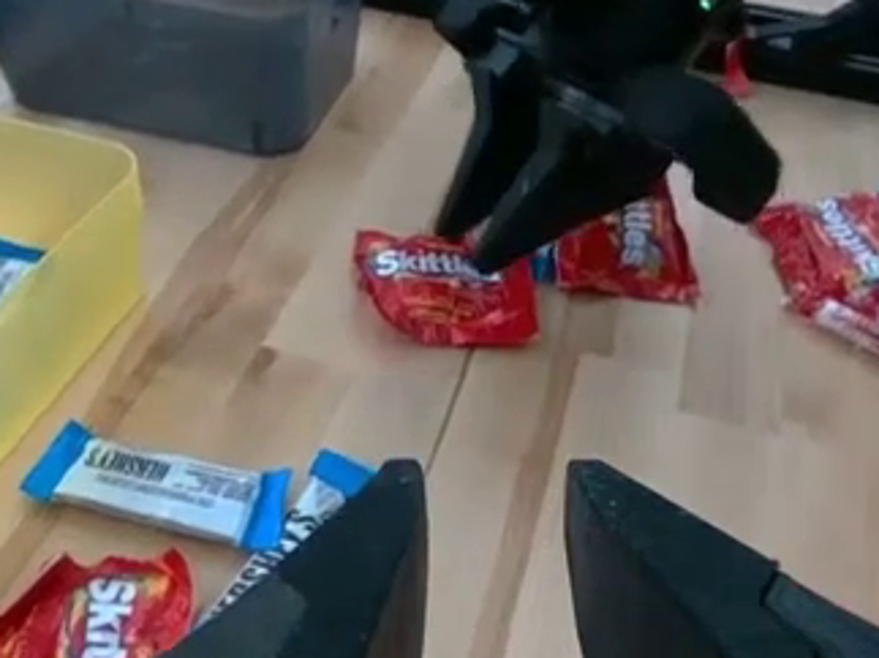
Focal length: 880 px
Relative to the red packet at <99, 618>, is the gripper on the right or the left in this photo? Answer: right
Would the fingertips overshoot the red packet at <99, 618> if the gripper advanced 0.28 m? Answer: yes
